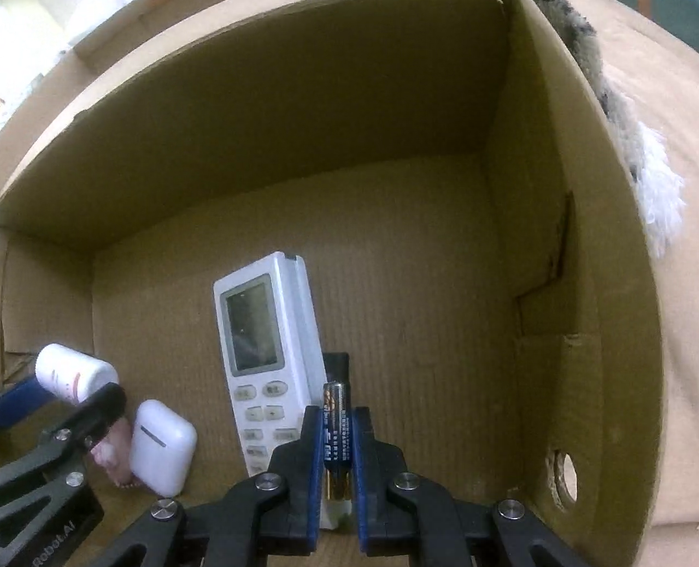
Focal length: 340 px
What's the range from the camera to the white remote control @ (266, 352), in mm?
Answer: Around 136 millimetres
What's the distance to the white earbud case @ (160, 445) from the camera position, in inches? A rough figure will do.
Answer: Around 6 inches
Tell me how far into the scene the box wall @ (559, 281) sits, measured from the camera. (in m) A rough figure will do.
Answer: Around 0.09 metres
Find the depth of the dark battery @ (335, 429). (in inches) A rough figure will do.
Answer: Around 4 inches
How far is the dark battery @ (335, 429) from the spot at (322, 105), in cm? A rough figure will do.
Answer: Around 12 centimetres
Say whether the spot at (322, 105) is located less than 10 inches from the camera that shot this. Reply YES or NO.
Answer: YES
